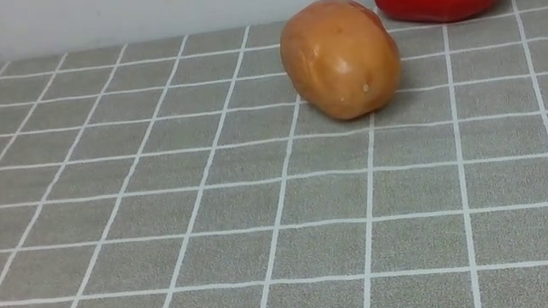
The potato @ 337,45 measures six centimetres across.
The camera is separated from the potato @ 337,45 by forty-one centimetres.
